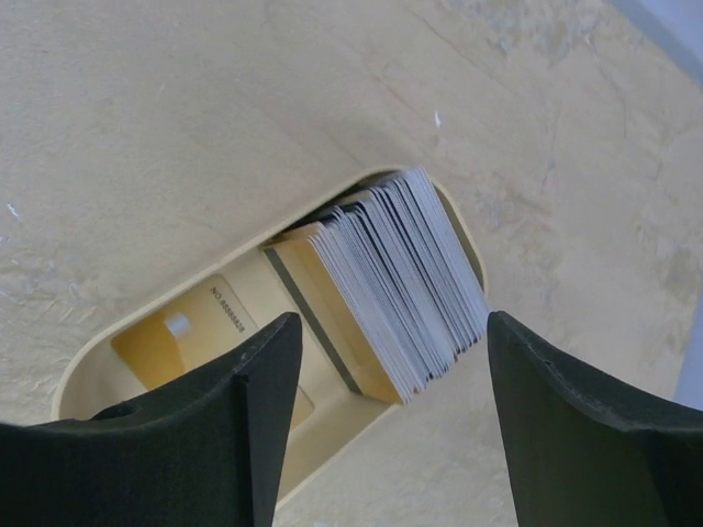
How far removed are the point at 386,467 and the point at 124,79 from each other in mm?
235

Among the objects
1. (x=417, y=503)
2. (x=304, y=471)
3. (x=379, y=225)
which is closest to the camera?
(x=379, y=225)

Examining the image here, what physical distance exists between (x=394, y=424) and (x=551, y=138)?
8.21 inches

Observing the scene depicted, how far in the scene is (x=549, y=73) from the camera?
0.993ft

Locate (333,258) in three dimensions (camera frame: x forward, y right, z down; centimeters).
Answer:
(19.2, -0.7, -0.2)

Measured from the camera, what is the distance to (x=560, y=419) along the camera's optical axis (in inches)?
3.13

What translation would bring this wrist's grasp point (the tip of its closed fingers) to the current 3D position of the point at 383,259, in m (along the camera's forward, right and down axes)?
(0.051, 0.000, -0.019)

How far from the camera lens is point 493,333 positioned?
5.28 inches

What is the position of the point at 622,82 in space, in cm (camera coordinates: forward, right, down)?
(32.8, 19.6, -13.1)

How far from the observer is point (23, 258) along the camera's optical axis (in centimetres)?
20.5

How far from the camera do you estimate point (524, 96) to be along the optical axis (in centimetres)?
29.6

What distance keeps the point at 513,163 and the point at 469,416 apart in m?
0.162

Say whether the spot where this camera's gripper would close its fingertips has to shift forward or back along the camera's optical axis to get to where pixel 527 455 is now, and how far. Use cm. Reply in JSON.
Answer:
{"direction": "back", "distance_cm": 4.9}

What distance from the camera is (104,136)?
0.701 ft

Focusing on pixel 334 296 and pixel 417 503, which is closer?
pixel 334 296

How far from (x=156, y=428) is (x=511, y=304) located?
0.268m

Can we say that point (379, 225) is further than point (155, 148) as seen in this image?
No

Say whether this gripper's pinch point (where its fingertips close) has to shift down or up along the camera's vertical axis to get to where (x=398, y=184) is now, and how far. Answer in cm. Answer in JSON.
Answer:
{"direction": "up", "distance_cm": 5.1}

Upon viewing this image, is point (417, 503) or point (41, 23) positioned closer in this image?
point (41, 23)

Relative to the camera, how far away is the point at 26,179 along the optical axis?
0.672 feet

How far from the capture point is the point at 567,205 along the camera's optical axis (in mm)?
313

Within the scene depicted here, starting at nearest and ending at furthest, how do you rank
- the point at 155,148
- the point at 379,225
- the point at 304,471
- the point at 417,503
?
the point at 379,225
the point at 155,148
the point at 304,471
the point at 417,503

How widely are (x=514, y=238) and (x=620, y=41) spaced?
0.172 meters

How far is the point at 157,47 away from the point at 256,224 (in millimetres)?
88

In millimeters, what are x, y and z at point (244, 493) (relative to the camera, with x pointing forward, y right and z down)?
(95, -21, 45)

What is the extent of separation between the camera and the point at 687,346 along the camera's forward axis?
0.370 m

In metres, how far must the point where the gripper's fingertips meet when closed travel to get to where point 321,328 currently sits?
0.093
